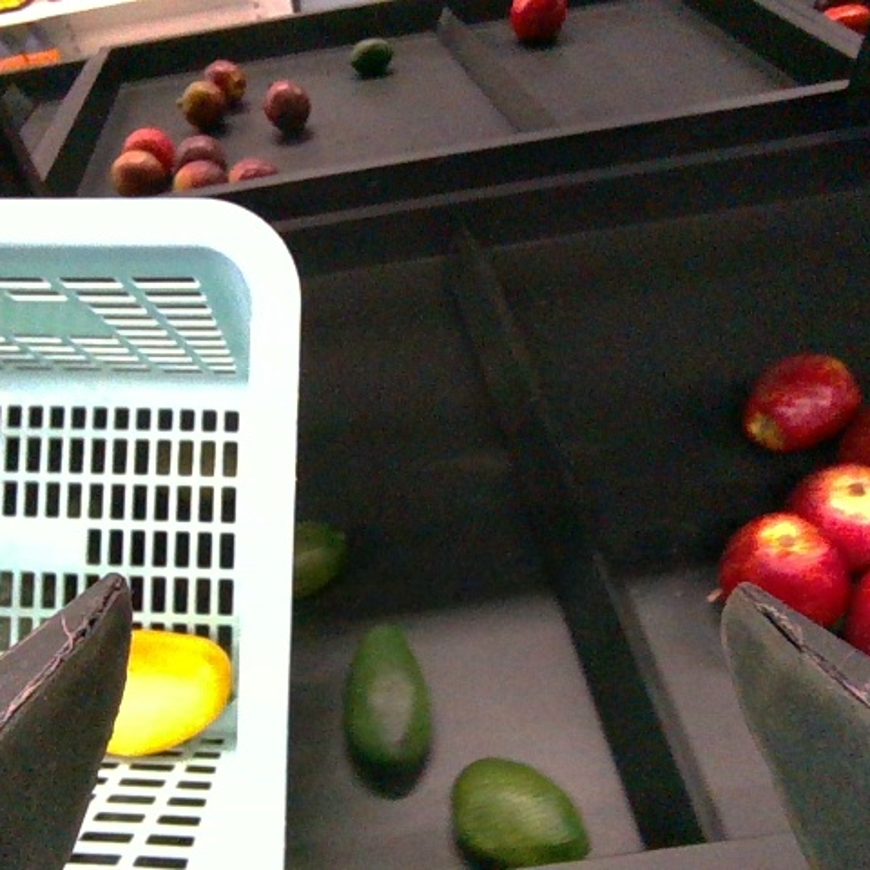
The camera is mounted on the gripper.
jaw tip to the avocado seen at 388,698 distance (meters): 0.395
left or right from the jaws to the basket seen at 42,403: left
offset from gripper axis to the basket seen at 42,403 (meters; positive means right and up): -0.210, -0.132
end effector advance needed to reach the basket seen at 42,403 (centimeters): 32.3
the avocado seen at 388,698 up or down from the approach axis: down
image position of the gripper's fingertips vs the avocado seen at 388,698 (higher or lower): higher
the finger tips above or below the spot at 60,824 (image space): above
